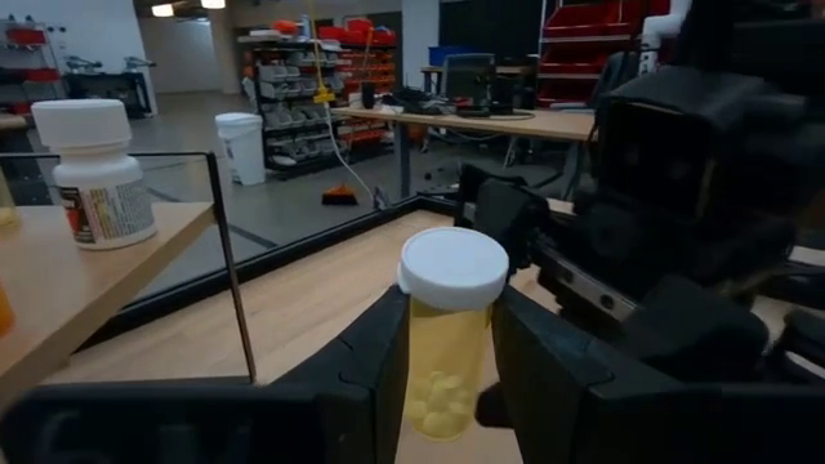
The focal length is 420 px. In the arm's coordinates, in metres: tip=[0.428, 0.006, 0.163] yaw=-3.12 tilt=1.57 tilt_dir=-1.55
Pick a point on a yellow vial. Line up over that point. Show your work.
Yellow vial: pixel (454, 264)
Going straight down, the gripper lands at: (453, 308)
Gap right in the image ≈ -0.001 m
Gap up in the image ≈ -0.006 m (measured parallel to the ground, though from here the point appears above the landing spot)
Image right, in the arm's axes = (cos(yaw), sin(yaw)) = (cos(-3.12), sin(-3.12)) = (-1.000, -0.022)
Image up, in the arm's axes = (-sin(yaw), cos(yaw)) = (0.022, -1.000)
Move = gap right × image right + gap up × image up = -0.001 × (-1.000, -0.022) + (-0.006) × (0.022, -1.000) = (0.001, 0.006) m
Goal = tip + move = (0.428, 0.006) + (0.001, 0.006) = (0.429, 0.012) m
Length of the move = √(0.001² + 0.006²) = 0.006 m
Lined up to begin with (within 0.02 m)? 0.006 < 0.02, so yes
